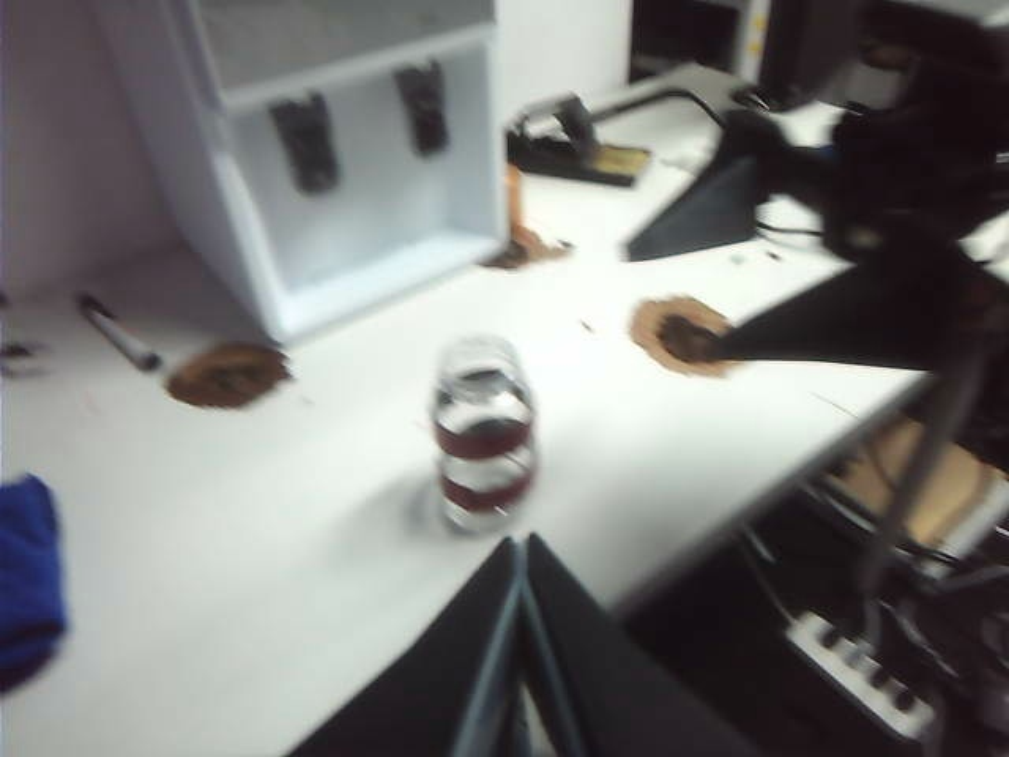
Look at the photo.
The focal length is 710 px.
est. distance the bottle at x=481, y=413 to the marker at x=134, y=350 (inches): 16
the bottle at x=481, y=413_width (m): 0.06
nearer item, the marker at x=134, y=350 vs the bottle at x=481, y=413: bottle
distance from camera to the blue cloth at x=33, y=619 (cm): 40
